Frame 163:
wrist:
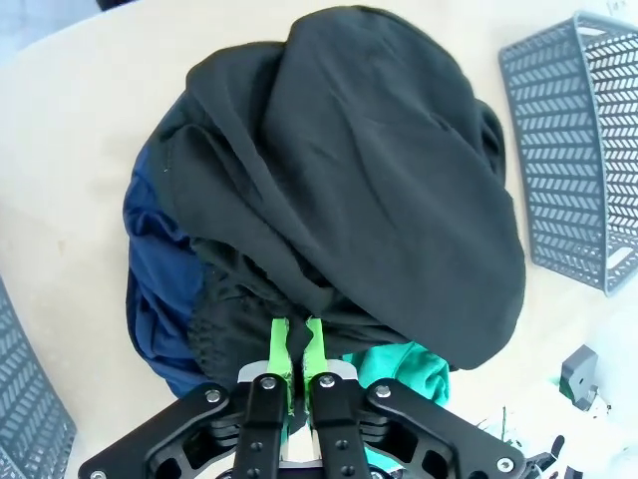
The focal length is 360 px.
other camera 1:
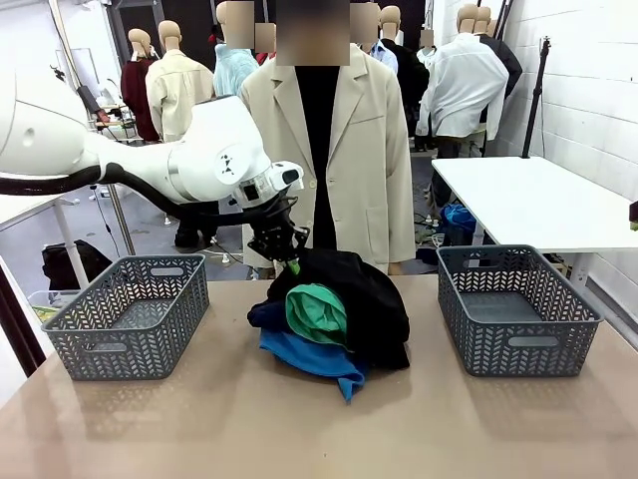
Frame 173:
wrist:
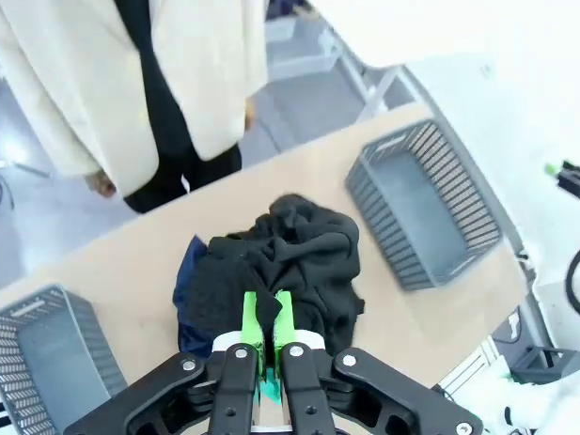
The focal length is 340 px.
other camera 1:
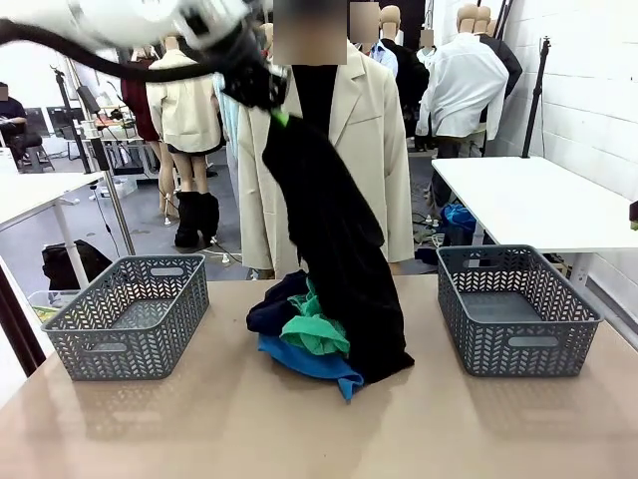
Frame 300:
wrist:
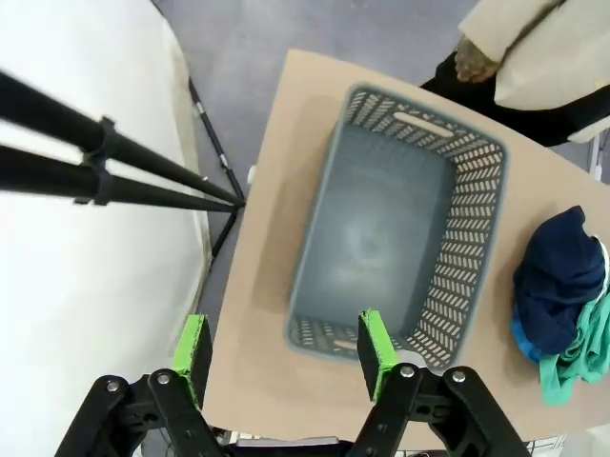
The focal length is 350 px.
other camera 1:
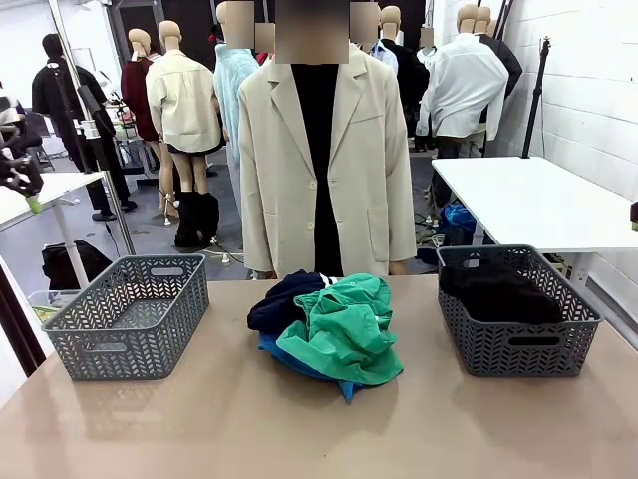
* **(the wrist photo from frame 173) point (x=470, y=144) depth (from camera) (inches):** 72.5
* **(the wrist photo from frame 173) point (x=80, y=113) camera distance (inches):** 18.6
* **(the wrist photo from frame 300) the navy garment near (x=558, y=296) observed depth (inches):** 16.6
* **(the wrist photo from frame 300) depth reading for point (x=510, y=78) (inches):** 22.4
